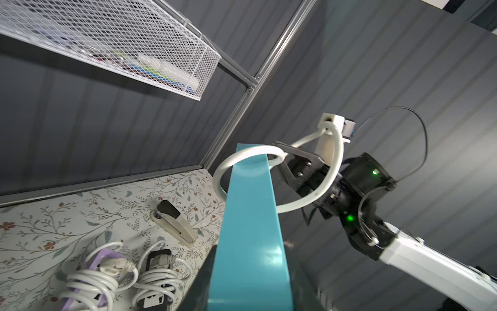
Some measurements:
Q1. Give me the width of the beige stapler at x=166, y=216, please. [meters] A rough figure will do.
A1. ~0.06 m

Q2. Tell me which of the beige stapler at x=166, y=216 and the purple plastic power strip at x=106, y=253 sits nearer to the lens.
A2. the purple plastic power strip

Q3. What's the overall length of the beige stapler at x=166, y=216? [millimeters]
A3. ~139 mm

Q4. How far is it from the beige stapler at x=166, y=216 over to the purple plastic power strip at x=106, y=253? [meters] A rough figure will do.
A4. ~0.17 m

